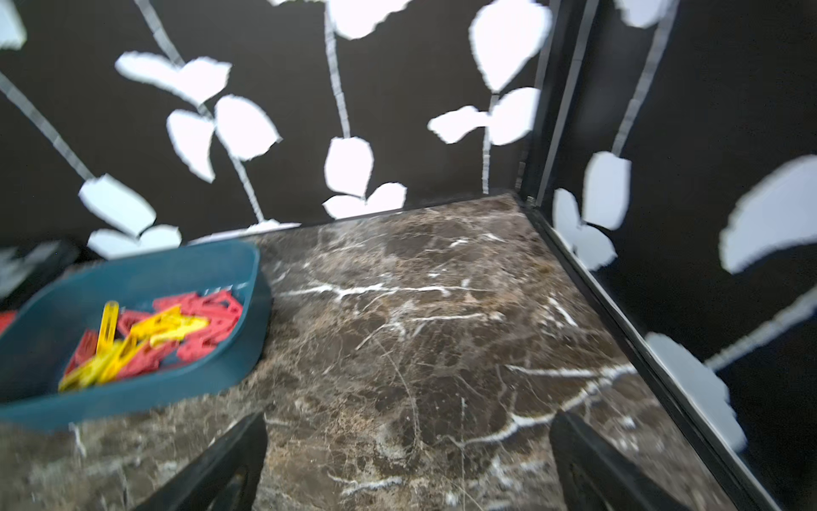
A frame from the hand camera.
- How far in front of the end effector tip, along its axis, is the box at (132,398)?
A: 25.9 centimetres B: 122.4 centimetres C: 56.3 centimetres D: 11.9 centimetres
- D
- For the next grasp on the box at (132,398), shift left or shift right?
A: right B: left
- B
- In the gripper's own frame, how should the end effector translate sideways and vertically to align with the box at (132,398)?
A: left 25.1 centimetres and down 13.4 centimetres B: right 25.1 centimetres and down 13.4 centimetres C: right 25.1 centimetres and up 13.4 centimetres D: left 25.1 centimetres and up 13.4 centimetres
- A
